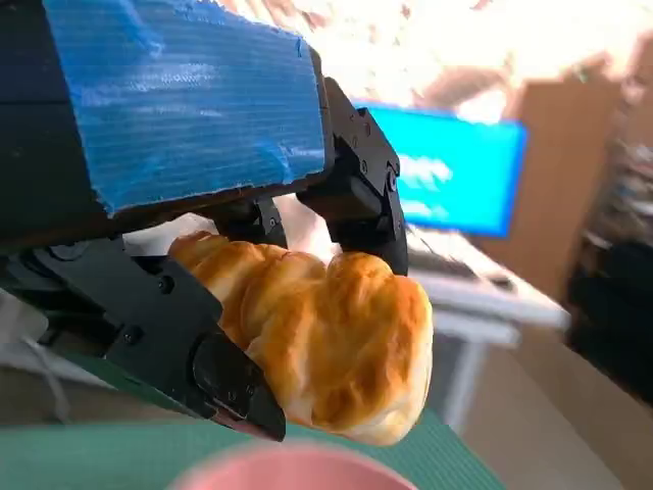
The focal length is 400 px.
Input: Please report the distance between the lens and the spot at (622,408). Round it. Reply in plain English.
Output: Approximately 2.2m.
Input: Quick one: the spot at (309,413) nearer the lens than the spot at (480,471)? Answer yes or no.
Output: Yes.
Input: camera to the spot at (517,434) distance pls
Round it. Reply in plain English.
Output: Looks like 1.8m.
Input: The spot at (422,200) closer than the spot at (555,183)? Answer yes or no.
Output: Yes.
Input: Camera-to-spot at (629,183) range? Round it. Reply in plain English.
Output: I'd say 2.9m.
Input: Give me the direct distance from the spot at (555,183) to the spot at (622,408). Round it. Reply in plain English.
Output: They're about 1.8m apart.
